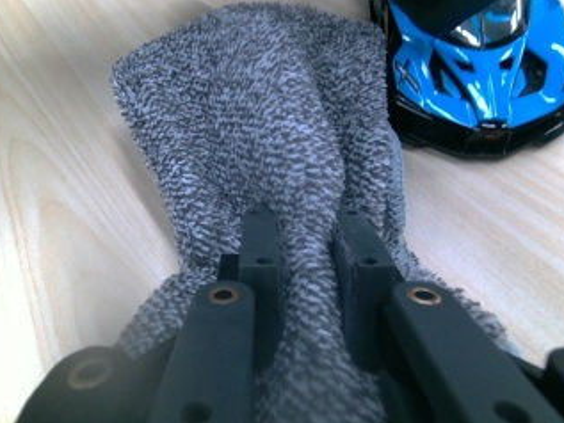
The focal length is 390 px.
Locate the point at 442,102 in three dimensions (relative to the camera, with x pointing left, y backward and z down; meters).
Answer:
(-0.054, -0.134, -0.037)

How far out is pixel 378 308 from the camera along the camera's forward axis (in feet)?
0.239

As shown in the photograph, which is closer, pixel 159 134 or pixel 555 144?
pixel 159 134

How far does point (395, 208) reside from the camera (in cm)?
10.9

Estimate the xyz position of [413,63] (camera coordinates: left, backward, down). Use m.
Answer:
(-0.046, -0.138, -0.052)

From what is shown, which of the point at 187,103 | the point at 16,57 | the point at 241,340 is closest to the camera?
the point at 241,340

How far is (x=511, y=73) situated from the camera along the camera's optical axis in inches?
5.27

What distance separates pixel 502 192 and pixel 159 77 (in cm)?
11.7

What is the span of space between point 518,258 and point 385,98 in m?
0.065

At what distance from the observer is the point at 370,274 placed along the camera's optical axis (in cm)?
7.2

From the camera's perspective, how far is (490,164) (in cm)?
14.1

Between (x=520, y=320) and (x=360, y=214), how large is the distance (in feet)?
0.203

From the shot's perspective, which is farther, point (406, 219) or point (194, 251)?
point (406, 219)

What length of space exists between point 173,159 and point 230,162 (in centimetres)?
1.4

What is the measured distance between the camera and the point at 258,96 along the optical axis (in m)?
0.098

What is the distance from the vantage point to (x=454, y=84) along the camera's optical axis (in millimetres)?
135

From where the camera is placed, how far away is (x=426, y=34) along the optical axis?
0.141 metres

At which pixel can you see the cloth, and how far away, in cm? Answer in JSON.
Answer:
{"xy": [273, 114], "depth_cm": 9.5}
